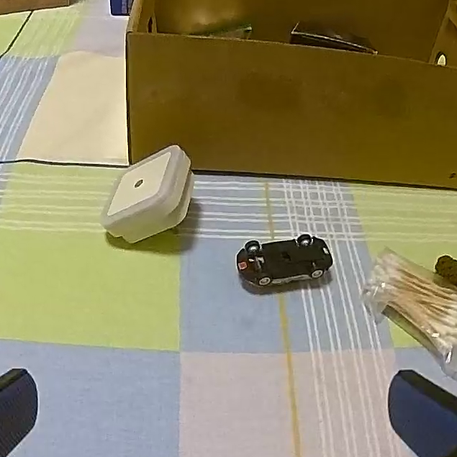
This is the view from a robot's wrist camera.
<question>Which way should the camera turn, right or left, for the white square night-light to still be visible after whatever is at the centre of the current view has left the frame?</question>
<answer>Left</answer>
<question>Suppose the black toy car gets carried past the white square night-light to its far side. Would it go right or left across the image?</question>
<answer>Left</answer>
